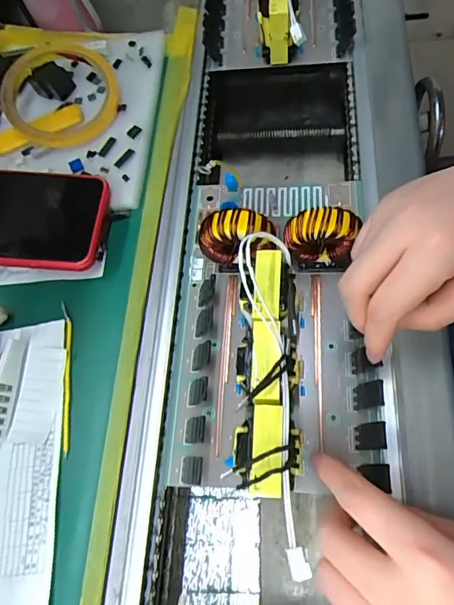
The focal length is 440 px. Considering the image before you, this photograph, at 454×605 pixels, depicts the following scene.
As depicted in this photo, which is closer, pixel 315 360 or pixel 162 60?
pixel 315 360

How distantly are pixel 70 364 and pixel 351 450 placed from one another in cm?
19.2

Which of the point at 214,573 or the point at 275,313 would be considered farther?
the point at 214,573

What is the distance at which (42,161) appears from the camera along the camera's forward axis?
14.32 inches

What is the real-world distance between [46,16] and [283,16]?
0.299m

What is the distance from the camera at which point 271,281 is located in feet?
0.860

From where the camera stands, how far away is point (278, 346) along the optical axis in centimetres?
24.3

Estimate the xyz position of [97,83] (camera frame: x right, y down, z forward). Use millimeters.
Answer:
(-114, -194, 389)

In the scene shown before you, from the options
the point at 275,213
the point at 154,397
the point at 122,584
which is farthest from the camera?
the point at 275,213

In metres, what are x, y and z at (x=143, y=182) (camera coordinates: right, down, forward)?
(-0.065, -0.093, 0.342)

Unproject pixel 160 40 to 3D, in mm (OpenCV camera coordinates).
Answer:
(-59, -236, 391)

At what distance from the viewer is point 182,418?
0.290m

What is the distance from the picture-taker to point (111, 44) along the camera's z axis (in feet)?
1.301

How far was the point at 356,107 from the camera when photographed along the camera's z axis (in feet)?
1.190

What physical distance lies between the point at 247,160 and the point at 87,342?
275mm

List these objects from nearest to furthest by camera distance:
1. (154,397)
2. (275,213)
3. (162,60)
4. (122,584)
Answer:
(122,584)
(154,397)
(275,213)
(162,60)

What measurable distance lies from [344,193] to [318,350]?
0.127 meters

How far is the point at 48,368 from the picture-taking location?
304 millimetres

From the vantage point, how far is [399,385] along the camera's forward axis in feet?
0.881

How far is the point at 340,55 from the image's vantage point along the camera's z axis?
381 millimetres

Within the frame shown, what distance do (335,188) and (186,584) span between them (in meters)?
0.322

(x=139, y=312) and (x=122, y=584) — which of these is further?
(x=139, y=312)

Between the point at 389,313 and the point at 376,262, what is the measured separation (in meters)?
0.027
